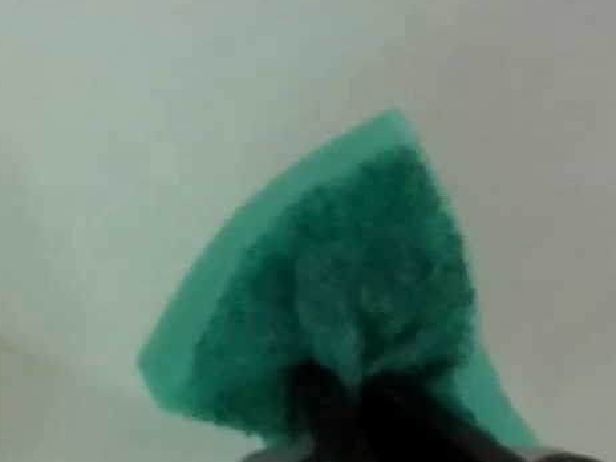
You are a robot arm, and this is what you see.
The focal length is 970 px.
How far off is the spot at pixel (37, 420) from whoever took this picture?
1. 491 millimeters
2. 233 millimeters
2

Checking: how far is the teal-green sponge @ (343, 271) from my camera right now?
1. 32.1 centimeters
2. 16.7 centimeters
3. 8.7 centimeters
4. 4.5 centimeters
2

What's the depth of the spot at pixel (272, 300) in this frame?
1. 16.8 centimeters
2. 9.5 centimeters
1

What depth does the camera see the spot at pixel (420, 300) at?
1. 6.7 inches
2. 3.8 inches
1

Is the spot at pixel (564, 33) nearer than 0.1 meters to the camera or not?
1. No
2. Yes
1

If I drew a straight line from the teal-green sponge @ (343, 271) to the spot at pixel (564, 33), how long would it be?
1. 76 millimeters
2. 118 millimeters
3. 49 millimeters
1

